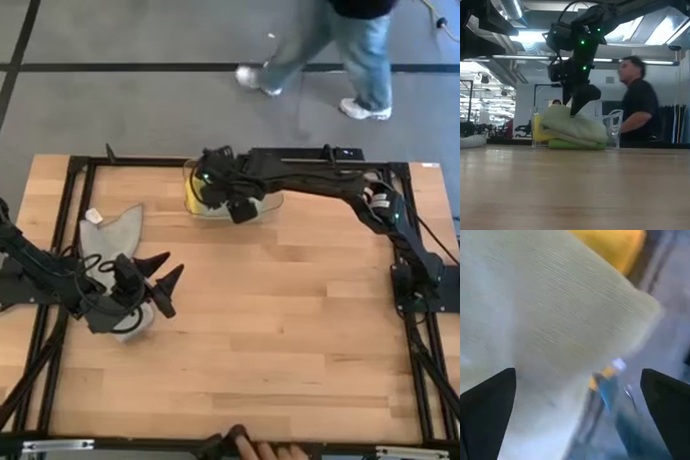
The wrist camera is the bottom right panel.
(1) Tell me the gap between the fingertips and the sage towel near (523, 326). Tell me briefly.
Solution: Right now, the sage towel near (523, 326) is 1.7 inches from the gripper tips.
